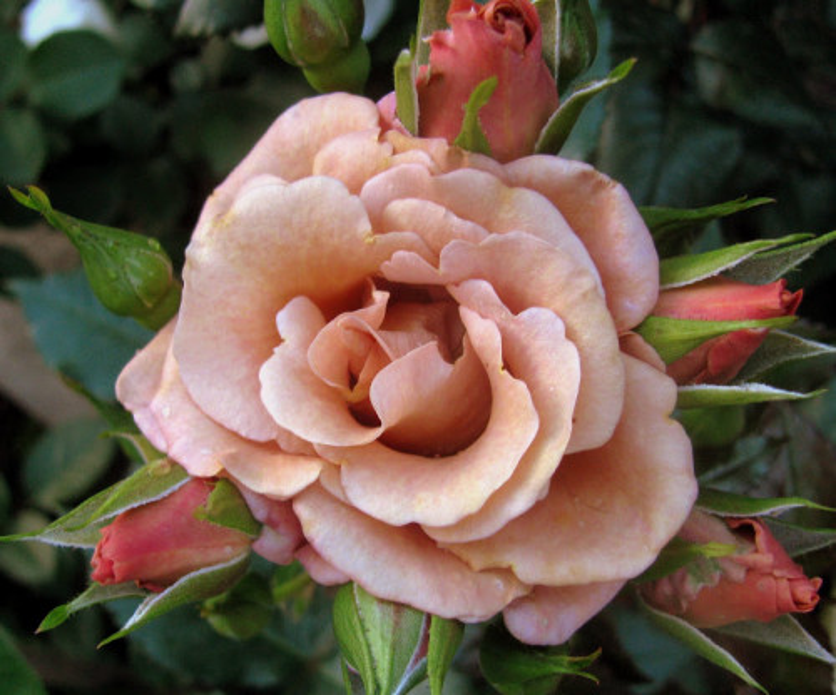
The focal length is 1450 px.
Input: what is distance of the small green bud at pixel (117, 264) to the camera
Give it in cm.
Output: Roughly 22cm from the viewpoint.
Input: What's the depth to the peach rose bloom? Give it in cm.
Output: 19cm.
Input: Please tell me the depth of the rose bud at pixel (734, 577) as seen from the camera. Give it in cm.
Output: 21cm, roughly.
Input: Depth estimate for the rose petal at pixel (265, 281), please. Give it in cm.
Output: Approximately 20cm.
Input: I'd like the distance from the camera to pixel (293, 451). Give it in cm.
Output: About 20cm.
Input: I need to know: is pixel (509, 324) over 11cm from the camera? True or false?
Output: True
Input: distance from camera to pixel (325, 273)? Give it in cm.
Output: Approximately 20cm.
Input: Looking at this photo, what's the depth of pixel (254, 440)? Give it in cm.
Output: Estimated at 20cm.
